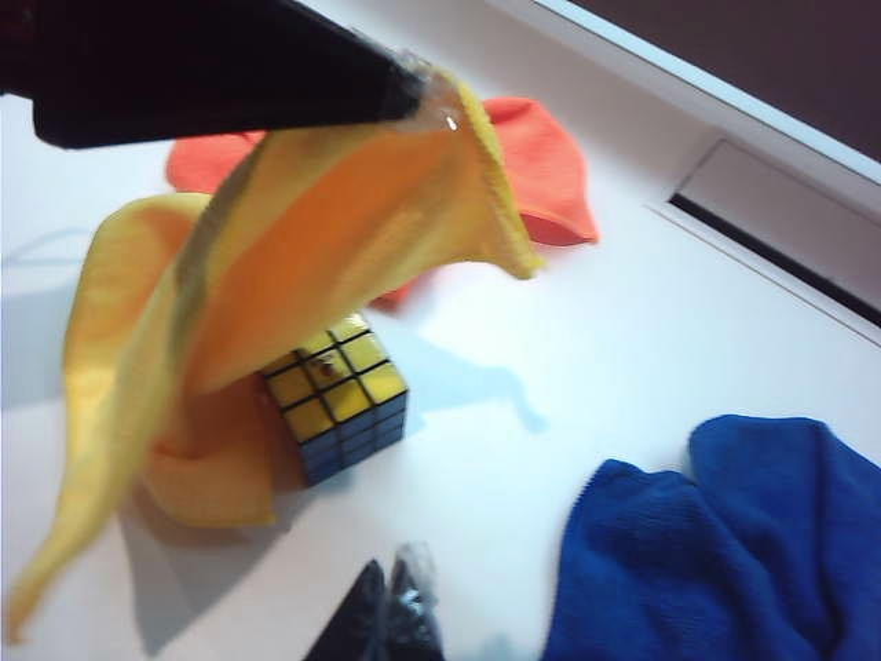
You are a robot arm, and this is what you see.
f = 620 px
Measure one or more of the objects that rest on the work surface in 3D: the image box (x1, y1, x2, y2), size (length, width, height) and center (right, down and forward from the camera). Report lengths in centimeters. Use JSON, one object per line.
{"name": "rubik's cube", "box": [260, 314, 407, 486], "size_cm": [5.6, 5.2, 5.9], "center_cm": [-5.3, 3.9, 31.8]}

